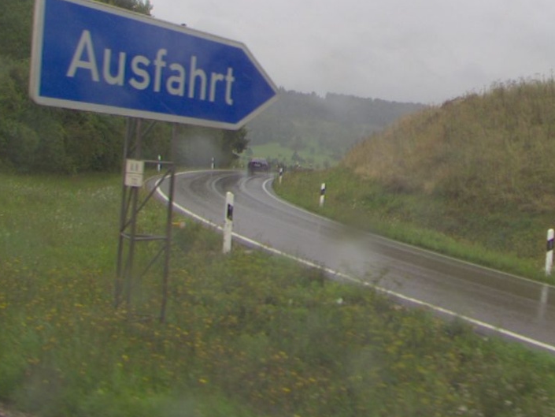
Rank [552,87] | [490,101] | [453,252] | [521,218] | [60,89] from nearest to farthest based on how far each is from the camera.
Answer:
[60,89]
[453,252]
[521,218]
[552,87]
[490,101]

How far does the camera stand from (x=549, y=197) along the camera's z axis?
24002 millimetres

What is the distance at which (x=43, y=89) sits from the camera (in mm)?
6789

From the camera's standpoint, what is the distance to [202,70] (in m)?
8.24

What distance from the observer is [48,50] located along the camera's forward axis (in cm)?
678

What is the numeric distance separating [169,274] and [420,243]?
10803 mm

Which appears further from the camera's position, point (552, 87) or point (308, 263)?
point (552, 87)

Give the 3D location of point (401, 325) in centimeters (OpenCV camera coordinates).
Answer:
(138, 124, 854)

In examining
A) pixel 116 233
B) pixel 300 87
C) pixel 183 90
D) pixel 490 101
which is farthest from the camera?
pixel 490 101

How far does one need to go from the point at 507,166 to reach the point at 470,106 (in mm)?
11139

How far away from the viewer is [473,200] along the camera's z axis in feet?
89.8

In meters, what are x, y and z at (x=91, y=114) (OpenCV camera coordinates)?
(-1.69, -0.83, 7.37)

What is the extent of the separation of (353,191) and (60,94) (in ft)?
109

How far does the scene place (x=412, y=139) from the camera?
42098 millimetres

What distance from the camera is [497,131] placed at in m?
33.8

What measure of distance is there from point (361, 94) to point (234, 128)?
1524 mm

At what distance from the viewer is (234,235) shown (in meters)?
14.0

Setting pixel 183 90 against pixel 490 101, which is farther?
pixel 490 101

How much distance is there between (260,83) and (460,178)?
2150cm

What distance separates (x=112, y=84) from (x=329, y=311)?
3703 mm

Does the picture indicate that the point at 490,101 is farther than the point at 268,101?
Yes

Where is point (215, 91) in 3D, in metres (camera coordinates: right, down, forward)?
(-0.66, -1.22, 8.44)

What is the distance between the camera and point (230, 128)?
8728 mm
